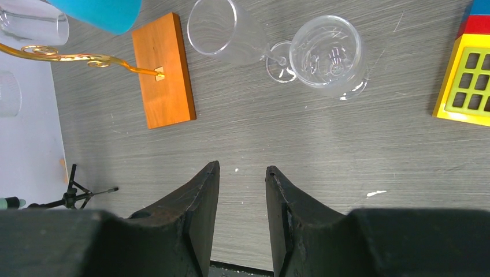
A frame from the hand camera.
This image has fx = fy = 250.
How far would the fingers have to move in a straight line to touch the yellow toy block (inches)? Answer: 11.5 inches
